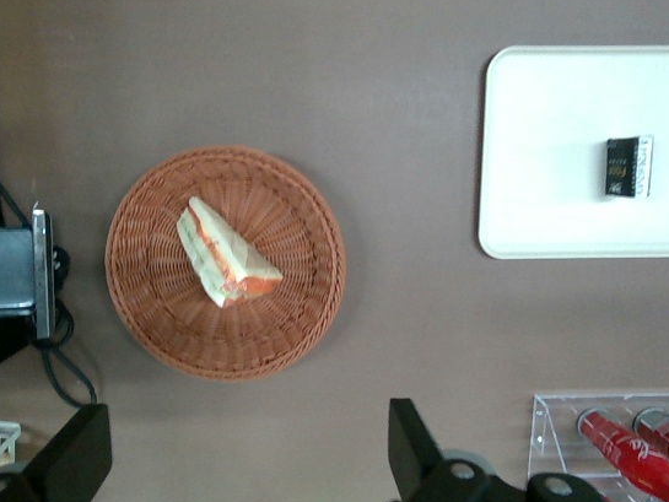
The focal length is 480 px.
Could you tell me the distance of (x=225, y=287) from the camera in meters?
0.503

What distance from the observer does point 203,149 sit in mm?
546

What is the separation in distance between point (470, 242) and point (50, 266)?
1.727 ft

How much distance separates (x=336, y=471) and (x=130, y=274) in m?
0.406

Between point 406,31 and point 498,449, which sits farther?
point 498,449

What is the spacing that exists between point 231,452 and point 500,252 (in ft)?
1.543

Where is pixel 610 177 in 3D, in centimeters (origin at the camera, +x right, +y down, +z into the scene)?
(35.3, -9.5, 62.0)

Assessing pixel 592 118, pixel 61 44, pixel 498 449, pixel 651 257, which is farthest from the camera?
pixel 498 449

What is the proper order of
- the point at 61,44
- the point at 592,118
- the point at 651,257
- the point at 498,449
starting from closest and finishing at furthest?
1. the point at 61,44
2. the point at 592,118
3. the point at 651,257
4. the point at 498,449

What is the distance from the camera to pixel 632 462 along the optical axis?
0.593 m

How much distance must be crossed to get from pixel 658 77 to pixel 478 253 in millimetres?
312

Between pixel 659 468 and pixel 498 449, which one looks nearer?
pixel 659 468

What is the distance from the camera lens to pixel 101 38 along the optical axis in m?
0.569

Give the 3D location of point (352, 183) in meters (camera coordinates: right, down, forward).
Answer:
(0.023, -0.088, 0.619)

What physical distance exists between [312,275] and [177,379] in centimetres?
24.4

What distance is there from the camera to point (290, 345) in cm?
61.1

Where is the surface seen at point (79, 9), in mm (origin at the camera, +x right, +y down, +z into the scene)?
(-311, -294, 561)

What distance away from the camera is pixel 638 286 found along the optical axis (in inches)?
26.20

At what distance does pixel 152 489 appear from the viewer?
26.95 inches

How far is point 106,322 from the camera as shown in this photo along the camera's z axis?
2.084 feet

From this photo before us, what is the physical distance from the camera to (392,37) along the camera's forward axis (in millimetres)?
588

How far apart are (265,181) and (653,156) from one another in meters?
0.504

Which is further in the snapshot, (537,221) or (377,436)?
(377,436)
